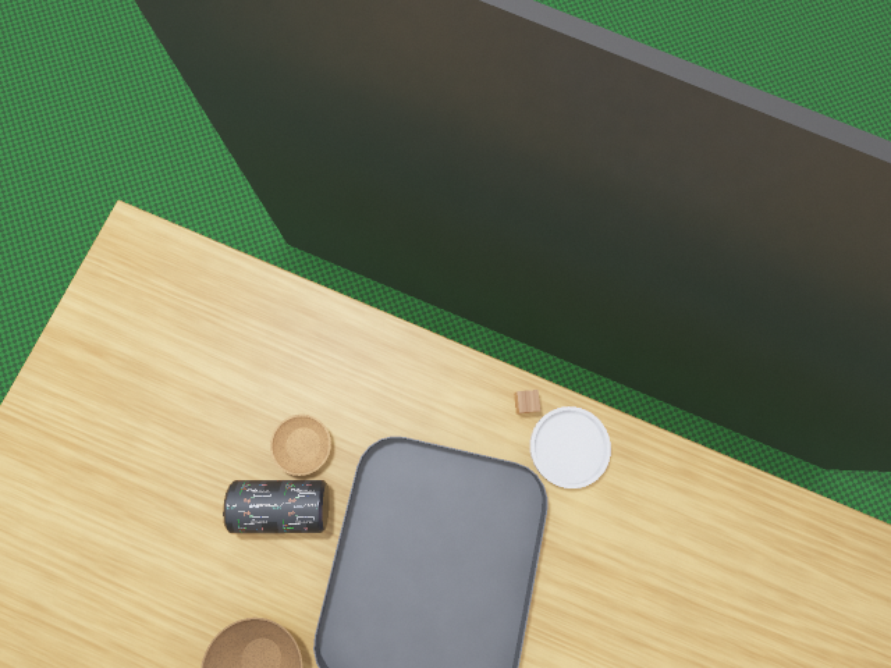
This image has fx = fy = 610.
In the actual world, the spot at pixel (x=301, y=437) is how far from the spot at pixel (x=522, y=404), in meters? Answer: 0.305
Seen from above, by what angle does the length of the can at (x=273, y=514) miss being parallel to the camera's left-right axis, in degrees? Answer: 0
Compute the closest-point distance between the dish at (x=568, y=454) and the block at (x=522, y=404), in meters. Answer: 0.009
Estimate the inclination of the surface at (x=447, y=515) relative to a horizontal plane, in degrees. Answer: 0
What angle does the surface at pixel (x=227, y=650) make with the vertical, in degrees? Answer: 40
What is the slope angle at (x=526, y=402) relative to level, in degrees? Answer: 1
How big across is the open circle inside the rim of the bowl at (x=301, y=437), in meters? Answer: 0.075
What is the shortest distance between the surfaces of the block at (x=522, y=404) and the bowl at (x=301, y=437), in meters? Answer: 0.256
